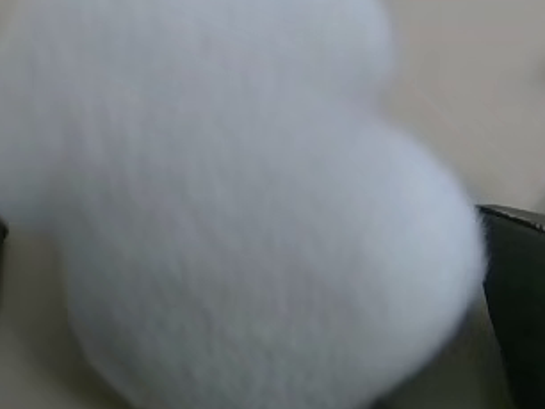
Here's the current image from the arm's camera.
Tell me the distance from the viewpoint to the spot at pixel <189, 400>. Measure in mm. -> 79 millimetres
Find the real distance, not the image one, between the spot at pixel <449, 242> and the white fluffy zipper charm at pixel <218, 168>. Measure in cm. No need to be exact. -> 3 centimetres
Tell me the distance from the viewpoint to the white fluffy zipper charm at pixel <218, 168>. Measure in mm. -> 75 millimetres
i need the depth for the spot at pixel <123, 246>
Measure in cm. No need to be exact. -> 7 centimetres
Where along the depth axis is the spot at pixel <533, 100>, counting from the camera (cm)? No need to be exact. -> 14 centimetres
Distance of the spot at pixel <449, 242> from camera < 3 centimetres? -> no
